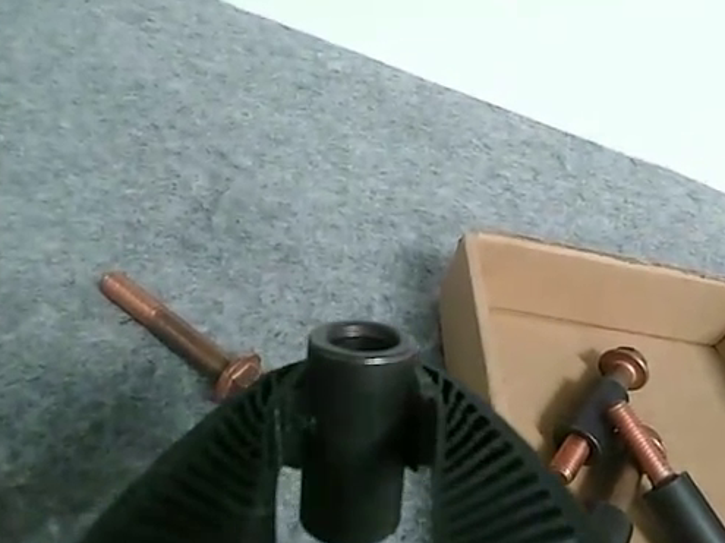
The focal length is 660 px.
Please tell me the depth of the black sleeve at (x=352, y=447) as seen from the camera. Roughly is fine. 0.12 m
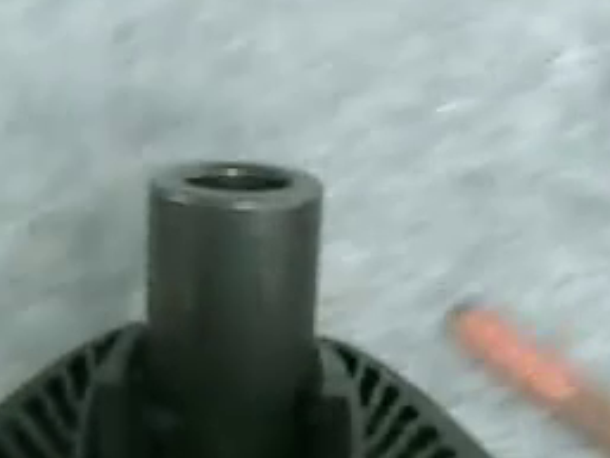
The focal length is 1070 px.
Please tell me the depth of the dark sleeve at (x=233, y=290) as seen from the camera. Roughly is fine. 0.12 m
